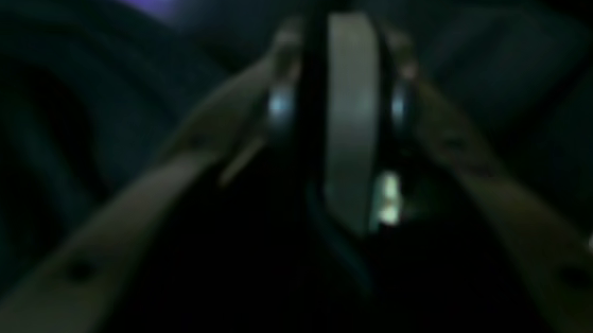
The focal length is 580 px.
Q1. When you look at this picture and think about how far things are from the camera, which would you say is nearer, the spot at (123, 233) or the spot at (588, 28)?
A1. The spot at (123, 233).

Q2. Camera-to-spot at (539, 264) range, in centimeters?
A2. Approx. 6.6 centimeters.

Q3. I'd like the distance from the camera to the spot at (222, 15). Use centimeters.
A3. Approx. 18.4 centimeters.

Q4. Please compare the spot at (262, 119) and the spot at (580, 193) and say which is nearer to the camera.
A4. The spot at (262, 119).

